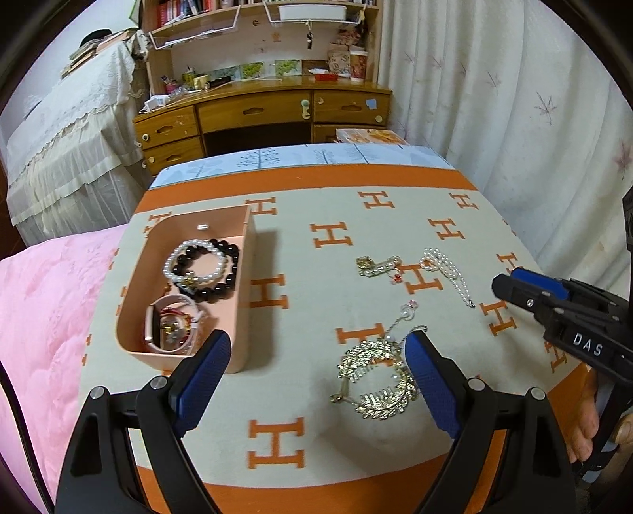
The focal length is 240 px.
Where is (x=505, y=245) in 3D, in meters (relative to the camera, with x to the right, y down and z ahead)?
(0.304, -0.036, 0.300)

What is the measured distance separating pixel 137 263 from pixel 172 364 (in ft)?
0.392

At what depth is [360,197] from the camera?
357 mm

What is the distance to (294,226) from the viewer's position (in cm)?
31.4

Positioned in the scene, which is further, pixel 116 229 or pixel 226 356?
pixel 116 229

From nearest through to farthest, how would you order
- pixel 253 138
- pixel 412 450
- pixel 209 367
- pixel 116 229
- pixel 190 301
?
pixel 209 367
pixel 412 450
pixel 190 301
pixel 116 229
pixel 253 138

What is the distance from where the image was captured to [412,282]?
25.8cm

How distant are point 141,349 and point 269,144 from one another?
104.7 centimetres

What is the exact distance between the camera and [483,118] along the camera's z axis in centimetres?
42.7

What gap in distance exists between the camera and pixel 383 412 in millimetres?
172

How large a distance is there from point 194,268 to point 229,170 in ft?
0.809

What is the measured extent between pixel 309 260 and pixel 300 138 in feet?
3.052

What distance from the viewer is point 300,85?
79.0 cm

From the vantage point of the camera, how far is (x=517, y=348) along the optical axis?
19.7 cm

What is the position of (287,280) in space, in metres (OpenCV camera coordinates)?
(-0.029, 0.013, 0.259)

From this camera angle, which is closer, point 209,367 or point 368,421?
point 209,367

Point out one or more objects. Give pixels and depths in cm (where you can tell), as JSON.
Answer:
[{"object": "small pendant chain", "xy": [407, 316]}, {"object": "pearl necklace", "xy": [446, 273]}, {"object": "pink quilt", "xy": [44, 316]}, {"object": "black bead bracelet", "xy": [228, 273]}, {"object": "cloth-covered table", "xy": [355, 222], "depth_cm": 32.0}, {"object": "wooden desk", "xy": [261, 115], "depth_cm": 86.5}]

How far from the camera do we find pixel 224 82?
100.9 centimetres
